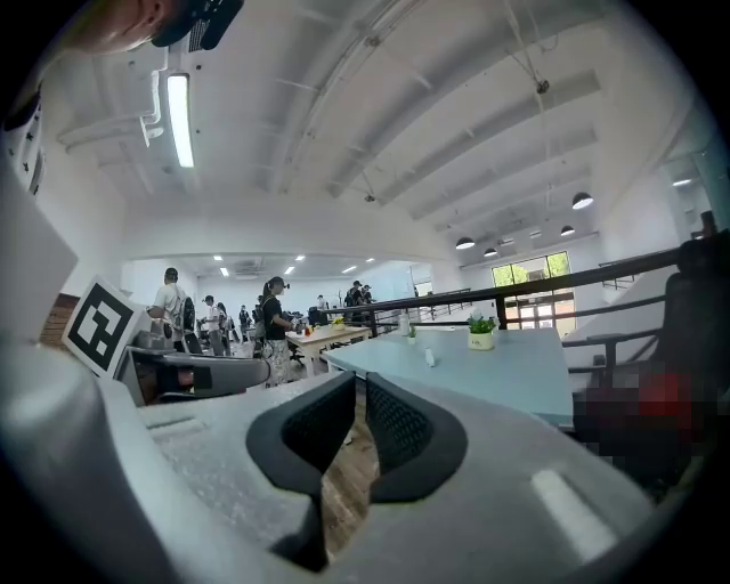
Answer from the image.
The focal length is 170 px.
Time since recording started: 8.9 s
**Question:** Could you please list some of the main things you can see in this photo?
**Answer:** Tables, a potted plant, people, ceiling lights, railings

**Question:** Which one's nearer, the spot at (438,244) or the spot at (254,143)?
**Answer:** The spot at (254,143) sits closer.

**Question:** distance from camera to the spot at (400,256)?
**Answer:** Somewhere near 4.57 meters.

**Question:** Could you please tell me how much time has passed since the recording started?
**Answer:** 8.9 s

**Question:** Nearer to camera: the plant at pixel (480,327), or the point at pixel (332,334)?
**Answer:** The nearer one is the plant.

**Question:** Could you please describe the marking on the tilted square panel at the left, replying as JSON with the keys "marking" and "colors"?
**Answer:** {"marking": "blocky square fiducial marker", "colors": ["black", "white"]}

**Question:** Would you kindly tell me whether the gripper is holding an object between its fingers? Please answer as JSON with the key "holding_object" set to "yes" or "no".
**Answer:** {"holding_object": "no"}

